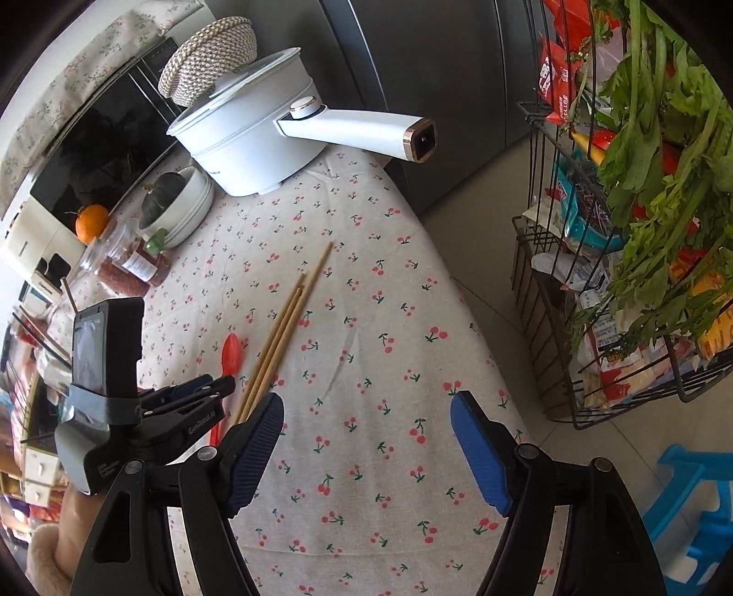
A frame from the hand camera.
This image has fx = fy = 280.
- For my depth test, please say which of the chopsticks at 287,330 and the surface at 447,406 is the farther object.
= chopsticks at 287,330
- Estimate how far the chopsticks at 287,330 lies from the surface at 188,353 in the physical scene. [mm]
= 158
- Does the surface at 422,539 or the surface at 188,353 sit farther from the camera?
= surface at 188,353
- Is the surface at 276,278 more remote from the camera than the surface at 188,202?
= nope
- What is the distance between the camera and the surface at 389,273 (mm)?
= 258
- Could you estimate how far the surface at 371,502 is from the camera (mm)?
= 178
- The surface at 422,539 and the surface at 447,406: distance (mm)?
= 102
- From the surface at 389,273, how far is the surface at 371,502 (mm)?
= 195
